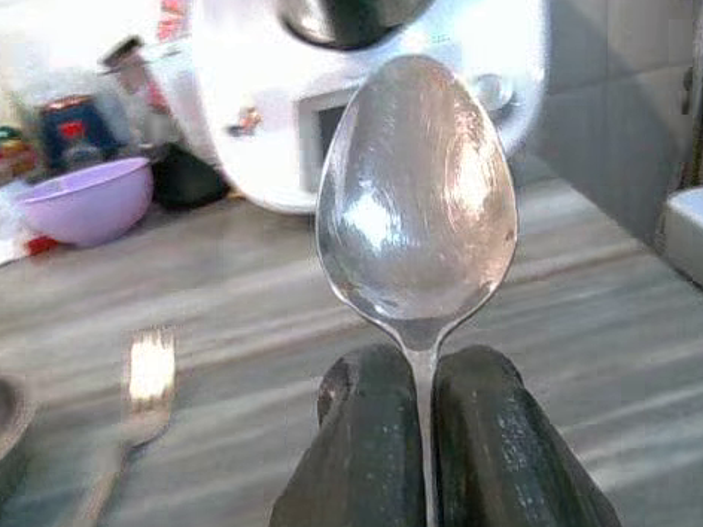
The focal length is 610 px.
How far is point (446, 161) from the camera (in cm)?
12.3
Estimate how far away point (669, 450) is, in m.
0.198
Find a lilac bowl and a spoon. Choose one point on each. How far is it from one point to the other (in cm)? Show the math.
Lilac bowl: pixel (85, 207), depth ≈ 59.6 cm
Spoon: pixel (416, 215), depth ≈ 12.0 cm
Gap across the image ≈ 30.1 cm
Depth gap = 59.6 − 12.0 = 47.6 cm
Straight-line distance = √(gap across the image² + depth gap²) = √(30.1² + 47.6²) = 56.3 cm
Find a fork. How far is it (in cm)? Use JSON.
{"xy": [152, 368], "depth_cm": 33.7}
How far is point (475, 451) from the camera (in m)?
0.069
